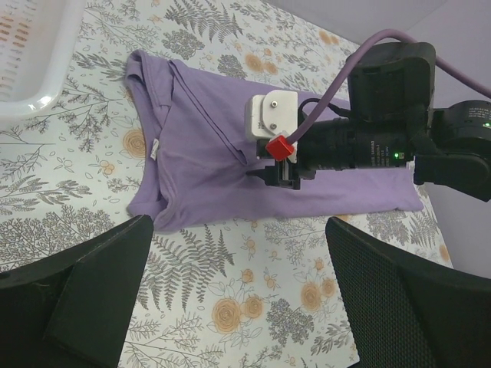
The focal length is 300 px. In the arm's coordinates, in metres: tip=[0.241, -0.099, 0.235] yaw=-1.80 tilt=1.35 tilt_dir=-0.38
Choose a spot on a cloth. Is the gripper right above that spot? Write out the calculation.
Cloth: pixel (195, 183)
Spot straight below the gripper: (122, 275)
Error right in the image ≈ 0.070 m
Error up in the image ≈ 0.120 m
Image right, in the arm's axes = (cos(yaw), sin(yaw)) = (cos(-1.80), sin(-1.80)) = (-0.227, -0.974)
Image up, in the arm's axes = (-sin(yaw), cos(yaw)) = (0.974, -0.227)
Move = error right × image right + error up × image up = 0.070 × (-0.227, -0.974) + 0.120 × (0.974, -0.227) = (0.101, -0.095) m
Goal = tip + move = (0.241, -0.099) + (0.101, -0.095) = (0.342, -0.194) m
Length of the move = √(0.101² + (-0.095)²) = 0.139 m
Lined up (within 0.02 m)? 0.139 ≥ 0.02, so no
